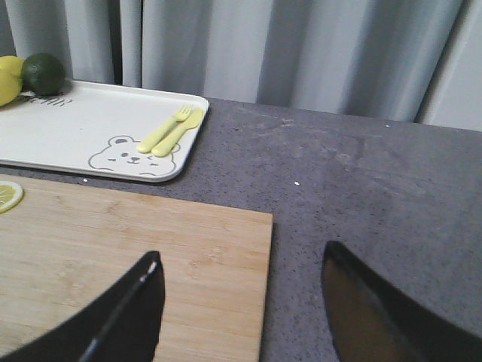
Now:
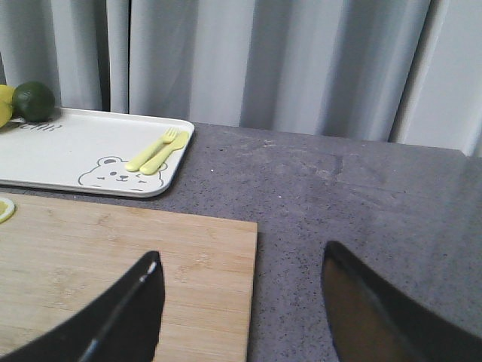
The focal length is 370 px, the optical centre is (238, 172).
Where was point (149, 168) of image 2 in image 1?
[161, 149]
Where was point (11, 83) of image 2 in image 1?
[21, 52]
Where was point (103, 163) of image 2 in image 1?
[114, 143]
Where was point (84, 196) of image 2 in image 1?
[94, 179]
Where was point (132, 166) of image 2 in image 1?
[144, 147]
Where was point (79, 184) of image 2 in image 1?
[89, 166]
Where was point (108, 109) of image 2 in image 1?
[120, 82]
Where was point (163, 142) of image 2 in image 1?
[176, 121]
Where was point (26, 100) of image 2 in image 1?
[36, 73]
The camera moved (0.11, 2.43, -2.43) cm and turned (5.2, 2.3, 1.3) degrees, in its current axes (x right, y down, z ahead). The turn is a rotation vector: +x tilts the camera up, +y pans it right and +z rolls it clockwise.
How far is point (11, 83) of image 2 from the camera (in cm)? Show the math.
In image 1: (21, 52)
Lens distortion: small
Without the rotation = (21, 52) rotated by (-5.2, -2.3, -1.3) degrees = (4, 91)
Shift in y = 91 - 83 = 8 px, too small to triangulate
Estimated depth: about 74.7 cm
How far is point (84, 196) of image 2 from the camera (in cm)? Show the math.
In image 1: (94, 179)
Lens distortion: small
Without the rotation = (94, 179) rotated by (-5.2, -2.3, -1.3) degrees = (76, 217)
Shift in y = 217 - 196 = 21 px
Pixels from centre = 217 - 172 = 45 px
Depth = (focal length * move down - pixels from centre * move ahead) / shift = (370 * 2.43 - 45 * (-2.43)) / 21 = (899.1 - (-109.35)) / 21 = 1008.45 / 21 = 48.0 cm
